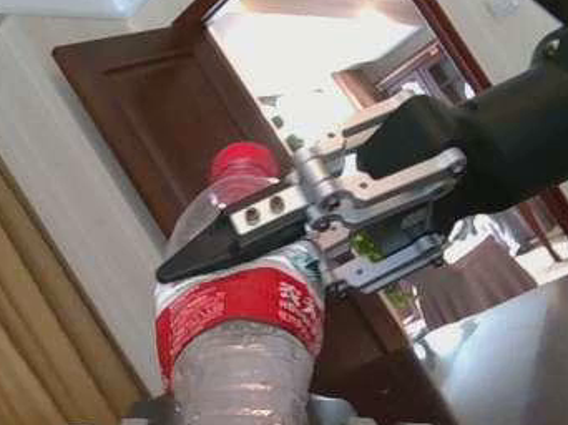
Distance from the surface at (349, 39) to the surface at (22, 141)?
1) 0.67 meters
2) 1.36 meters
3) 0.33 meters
2) 1.36 meters
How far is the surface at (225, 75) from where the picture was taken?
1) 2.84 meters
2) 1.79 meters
1) 2.84 meters
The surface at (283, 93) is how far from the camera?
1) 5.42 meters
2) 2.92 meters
2) 2.92 meters
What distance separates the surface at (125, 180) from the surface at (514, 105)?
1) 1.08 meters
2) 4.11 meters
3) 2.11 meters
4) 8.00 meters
3) 2.11 meters
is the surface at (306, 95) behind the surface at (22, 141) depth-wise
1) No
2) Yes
2) Yes
